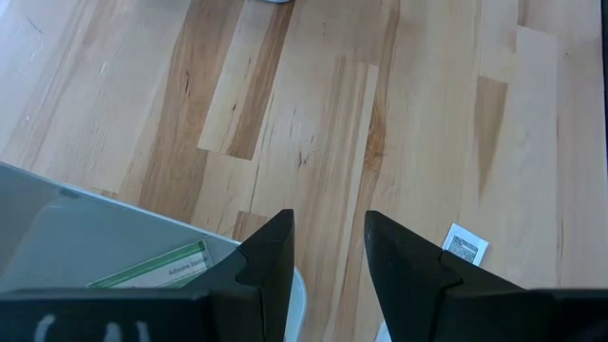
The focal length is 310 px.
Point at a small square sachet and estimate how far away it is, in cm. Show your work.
Position in the image: (465, 246)
Edges: (448, 235), (484, 254)
Size in the image = √((484 - 448)² + (254 - 235)²) = 41 px
True size ≈ 3.3 cm
Depth = focal length · true size / size in the image = 310 · 3.3 / 41 = 25.0 cm
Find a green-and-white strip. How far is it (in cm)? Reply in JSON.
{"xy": [153, 269], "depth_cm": 21.1}
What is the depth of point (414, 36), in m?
0.287
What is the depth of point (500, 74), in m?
0.289
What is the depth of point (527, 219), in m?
0.258
